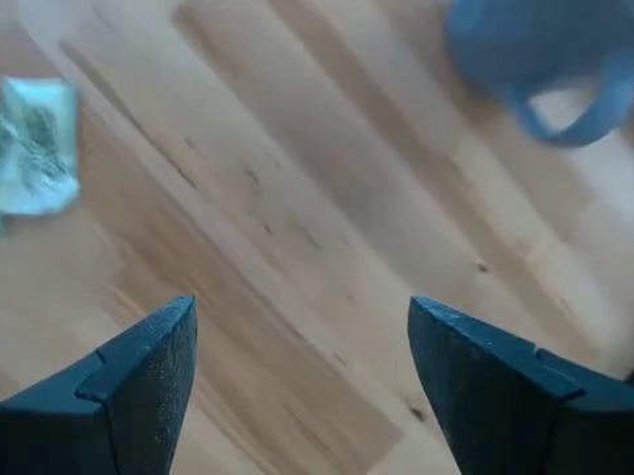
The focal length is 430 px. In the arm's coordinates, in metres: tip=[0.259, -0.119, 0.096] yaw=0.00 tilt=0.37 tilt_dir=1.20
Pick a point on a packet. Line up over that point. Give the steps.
Packet: at (9, 157)
Going straight down, the gripper lands at: (259, 271)
Gap right in the image ≈ -0.115 m
Gap up in the image ≈ 0.053 m
Image right, in the arm's axes = (cos(yaw), sin(yaw)) = (cos(0.00), sin(0.00)) = (1.000, 0.000)
Image up, in the arm's axes = (-sin(yaw), cos(yaw)) = (0.000, 1.000)
Move = gap right · image right + gap up · image up = -0.115 · (1.000, 0.000) + 0.053 · (0.000, 1.000) = (-0.115, 0.053) m
Goal = tip + move = (0.259, -0.119) + (-0.115, 0.053) = (0.144, -0.066) m
Distance to move = √((-0.115)² + 0.053²) = 0.127 m
Lined up before moving (within 0.02 m)? 0.127 ≥ 0.02, so no
